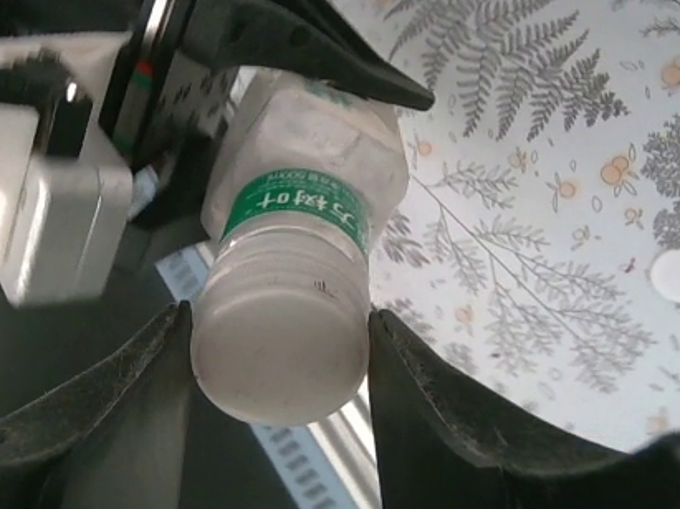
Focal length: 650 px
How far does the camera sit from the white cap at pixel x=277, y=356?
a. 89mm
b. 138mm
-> b. 138mm
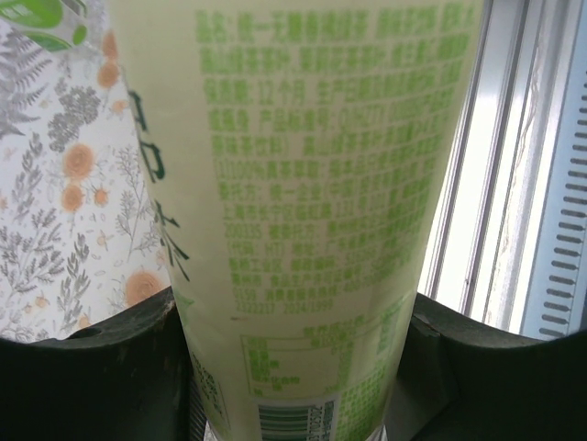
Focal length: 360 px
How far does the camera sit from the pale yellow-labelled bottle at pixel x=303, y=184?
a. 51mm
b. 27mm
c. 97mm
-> a. 51mm
